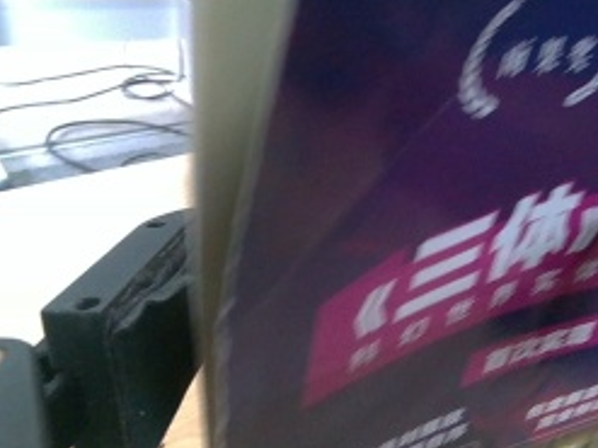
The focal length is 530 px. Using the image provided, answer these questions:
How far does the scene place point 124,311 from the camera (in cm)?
7.5

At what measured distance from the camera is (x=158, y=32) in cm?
210.8

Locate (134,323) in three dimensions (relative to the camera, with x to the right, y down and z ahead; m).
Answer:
(-0.022, 0.013, 0.074)

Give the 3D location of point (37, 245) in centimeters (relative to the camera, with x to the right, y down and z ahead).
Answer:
(-17.4, 1.5, 38.2)

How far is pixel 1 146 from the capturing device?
1.724 m

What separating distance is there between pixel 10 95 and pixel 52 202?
180.4 cm

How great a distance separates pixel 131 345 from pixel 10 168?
174.5 cm

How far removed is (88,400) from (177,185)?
0.402 m

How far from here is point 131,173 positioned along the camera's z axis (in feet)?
1.559

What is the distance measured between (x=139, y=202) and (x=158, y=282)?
37.2cm

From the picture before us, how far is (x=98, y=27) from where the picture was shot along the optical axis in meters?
1.932

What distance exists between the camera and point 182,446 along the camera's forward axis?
0.864ft

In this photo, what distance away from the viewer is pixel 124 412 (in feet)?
0.245

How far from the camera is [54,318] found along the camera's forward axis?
0.073 metres

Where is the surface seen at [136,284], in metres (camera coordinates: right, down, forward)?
(-0.023, 0.009, 0.078)

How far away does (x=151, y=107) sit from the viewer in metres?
2.089
